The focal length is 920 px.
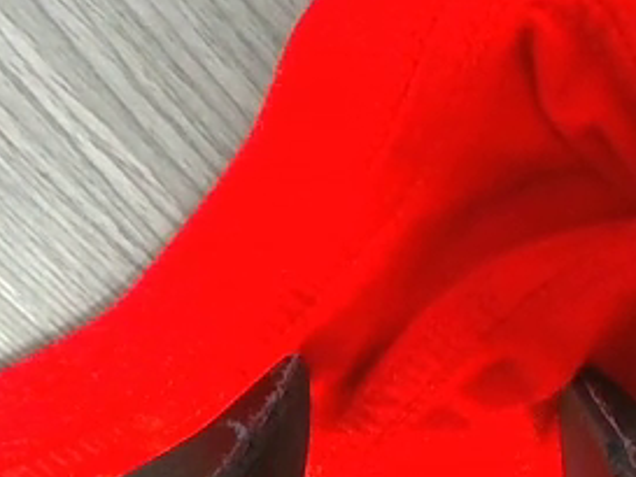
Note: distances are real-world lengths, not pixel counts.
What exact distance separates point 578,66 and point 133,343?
91 mm

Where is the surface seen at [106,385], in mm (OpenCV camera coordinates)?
(-37, 26, 170)

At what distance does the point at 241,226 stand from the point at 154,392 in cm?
4.0

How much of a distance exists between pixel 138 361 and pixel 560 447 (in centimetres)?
7.5

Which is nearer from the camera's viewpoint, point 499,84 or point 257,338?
point 499,84

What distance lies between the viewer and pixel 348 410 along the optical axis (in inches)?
6.05

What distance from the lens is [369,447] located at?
0.509 ft

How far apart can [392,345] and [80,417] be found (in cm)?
6.5

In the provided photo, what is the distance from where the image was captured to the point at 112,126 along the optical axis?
0.145m

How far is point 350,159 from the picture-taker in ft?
0.438

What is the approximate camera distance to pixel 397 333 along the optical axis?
147 millimetres

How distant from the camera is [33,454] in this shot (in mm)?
184

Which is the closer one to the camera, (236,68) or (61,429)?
(236,68)

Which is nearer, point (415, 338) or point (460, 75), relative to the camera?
point (460, 75)

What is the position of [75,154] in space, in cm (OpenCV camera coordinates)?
(-3.7, -1.3, 14.9)

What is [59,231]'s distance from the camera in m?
0.158

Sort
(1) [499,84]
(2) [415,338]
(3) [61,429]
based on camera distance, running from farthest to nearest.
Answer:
(3) [61,429] > (2) [415,338] > (1) [499,84]

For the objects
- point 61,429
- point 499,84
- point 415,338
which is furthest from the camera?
point 61,429

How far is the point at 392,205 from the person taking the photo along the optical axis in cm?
13.5

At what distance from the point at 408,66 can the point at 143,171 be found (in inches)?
1.87

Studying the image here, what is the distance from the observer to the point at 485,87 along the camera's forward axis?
12.1cm

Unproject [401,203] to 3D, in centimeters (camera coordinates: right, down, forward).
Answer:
(1.2, -0.5, 13.5)
